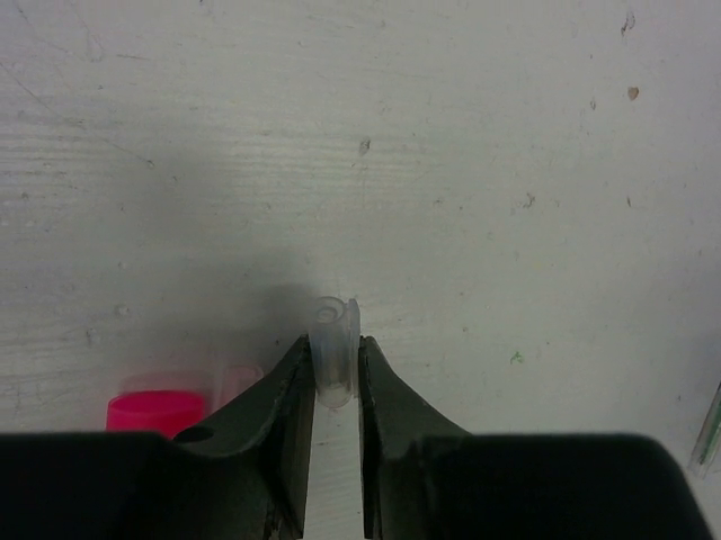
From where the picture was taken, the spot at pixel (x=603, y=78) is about 18.0 centimeters away.
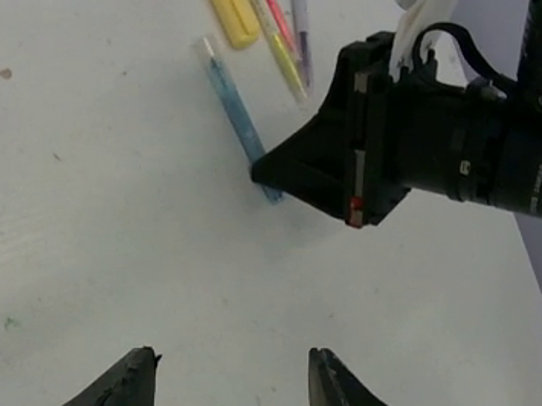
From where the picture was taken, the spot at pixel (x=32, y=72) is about 31.6 centimeters away.
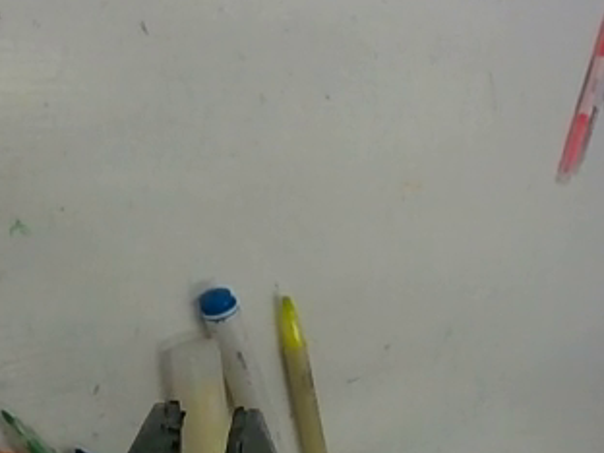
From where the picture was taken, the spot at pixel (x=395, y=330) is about 42.2 centimeters away.
